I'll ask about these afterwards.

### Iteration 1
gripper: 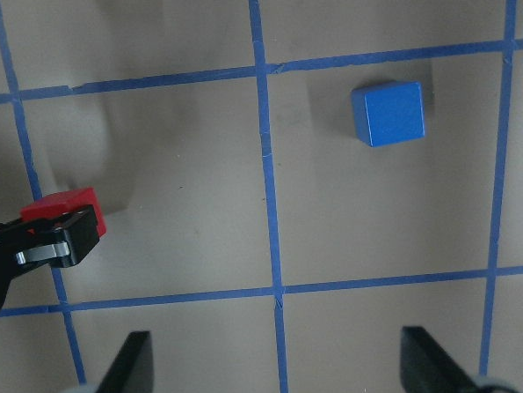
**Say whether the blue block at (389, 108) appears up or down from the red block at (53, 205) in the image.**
up

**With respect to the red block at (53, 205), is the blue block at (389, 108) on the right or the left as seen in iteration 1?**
right


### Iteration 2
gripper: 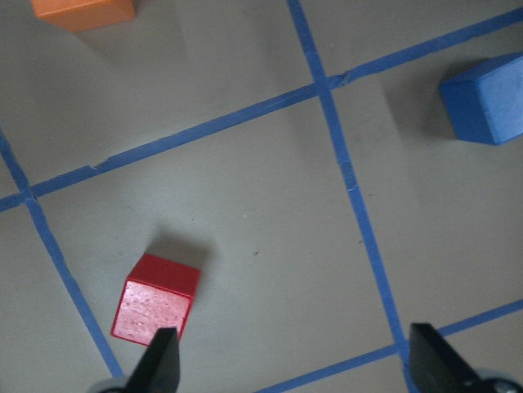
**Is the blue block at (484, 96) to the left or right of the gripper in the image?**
right

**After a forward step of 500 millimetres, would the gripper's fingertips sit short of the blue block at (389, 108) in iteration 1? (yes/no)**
no

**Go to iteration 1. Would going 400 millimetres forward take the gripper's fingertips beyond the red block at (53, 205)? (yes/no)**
yes

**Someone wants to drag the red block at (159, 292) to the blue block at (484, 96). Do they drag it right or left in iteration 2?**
right

